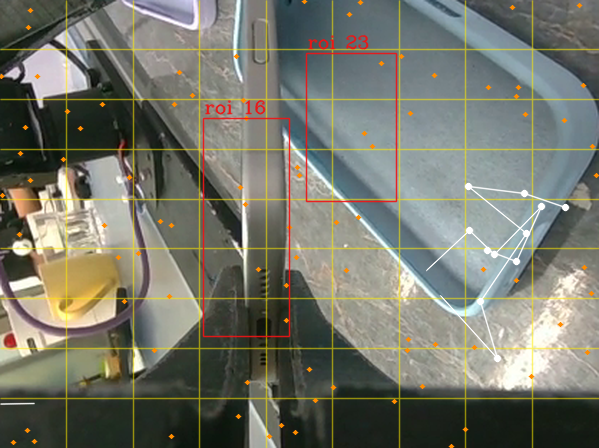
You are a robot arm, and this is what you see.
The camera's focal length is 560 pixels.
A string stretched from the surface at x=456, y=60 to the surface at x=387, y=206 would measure 5.5 centimetres.
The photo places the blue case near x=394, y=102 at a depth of 17.3 centimetres.
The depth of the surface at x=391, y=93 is 17.4 centimetres.
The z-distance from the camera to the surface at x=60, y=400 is 3.4 centimetres.
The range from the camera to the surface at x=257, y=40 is 12.1 centimetres.
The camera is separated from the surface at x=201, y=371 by 8.2 centimetres.
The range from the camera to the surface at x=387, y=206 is 18.8 centimetres.
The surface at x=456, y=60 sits 15.0 centimetres from the camera.
